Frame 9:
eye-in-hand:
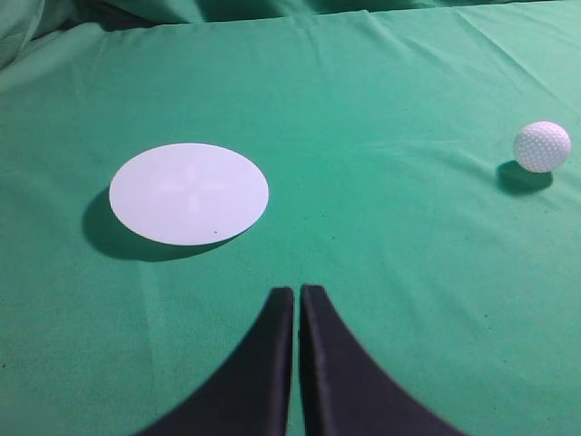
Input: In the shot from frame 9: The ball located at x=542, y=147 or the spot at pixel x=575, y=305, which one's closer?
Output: spot at pixel x=575, y=305
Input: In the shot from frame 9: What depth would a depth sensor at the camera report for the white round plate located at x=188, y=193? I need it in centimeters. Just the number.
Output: 34.5
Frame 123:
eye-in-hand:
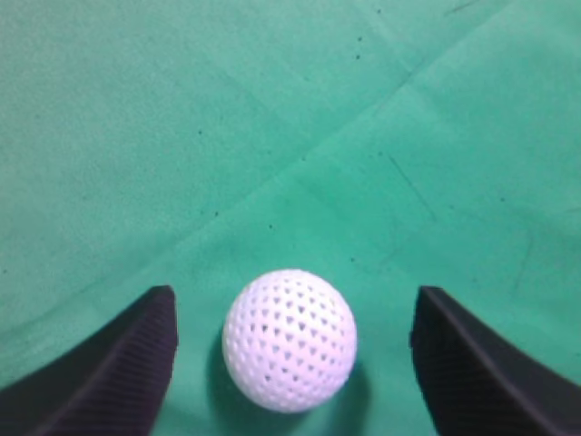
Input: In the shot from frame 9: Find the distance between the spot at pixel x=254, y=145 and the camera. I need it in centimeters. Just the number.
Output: 40.7
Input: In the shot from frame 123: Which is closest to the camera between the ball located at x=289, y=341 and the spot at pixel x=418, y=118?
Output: ball located at x=289, y=341
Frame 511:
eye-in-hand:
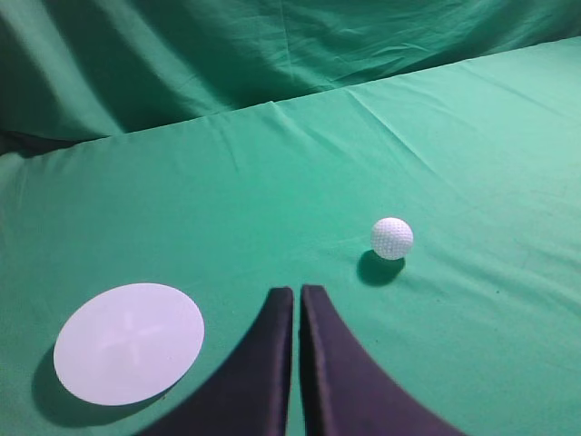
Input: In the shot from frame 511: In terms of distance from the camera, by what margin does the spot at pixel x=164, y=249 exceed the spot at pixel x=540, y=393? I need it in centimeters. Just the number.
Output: 15.9
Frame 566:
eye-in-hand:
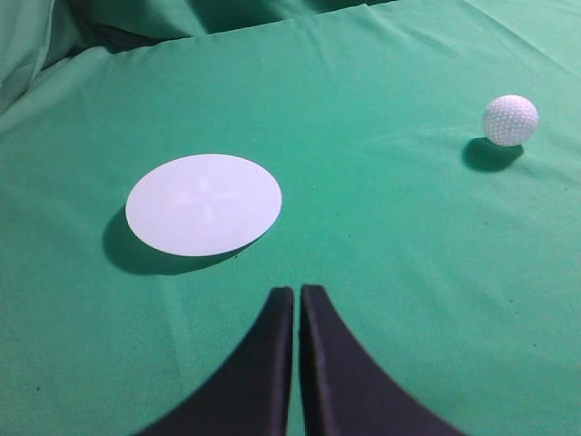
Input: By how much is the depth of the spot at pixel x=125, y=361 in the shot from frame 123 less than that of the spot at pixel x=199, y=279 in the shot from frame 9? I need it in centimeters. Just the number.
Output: 20.1
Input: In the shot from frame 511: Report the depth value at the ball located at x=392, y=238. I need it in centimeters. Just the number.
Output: 41.0
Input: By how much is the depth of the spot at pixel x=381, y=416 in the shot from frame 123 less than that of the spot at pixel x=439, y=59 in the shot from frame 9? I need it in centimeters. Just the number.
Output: 37.5
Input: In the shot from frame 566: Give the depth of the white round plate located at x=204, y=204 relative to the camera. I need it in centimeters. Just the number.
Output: 34.9
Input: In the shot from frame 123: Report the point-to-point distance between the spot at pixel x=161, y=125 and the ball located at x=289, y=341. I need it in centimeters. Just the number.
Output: 8.5
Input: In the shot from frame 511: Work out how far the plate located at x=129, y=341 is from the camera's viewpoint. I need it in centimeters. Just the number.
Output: 37.8
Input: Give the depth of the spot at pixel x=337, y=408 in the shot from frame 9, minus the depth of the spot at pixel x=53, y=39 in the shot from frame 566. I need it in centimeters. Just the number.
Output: -55.5
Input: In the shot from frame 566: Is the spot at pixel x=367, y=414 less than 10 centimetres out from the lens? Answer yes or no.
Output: yes
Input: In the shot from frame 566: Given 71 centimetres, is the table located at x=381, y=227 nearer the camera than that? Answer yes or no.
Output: yes
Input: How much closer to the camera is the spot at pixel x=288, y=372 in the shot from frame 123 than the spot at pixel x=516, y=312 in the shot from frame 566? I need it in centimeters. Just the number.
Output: 13.2
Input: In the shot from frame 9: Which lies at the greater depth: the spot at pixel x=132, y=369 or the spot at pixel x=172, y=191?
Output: spot at pixel x=172, y=191
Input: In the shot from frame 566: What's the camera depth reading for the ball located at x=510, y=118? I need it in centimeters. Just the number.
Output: 34.1
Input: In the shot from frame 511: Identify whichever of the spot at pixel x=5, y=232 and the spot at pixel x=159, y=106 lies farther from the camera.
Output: spot at pixel x=159, y=106
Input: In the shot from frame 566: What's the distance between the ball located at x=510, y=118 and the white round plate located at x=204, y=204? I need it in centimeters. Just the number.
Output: 24.3
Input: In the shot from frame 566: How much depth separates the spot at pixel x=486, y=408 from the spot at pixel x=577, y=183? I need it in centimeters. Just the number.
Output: 10.7
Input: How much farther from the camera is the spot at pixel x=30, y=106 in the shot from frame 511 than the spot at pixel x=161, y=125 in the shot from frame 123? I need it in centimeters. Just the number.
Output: 49.7
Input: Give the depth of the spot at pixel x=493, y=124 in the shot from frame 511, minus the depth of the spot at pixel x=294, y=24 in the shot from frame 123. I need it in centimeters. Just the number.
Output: 46.4
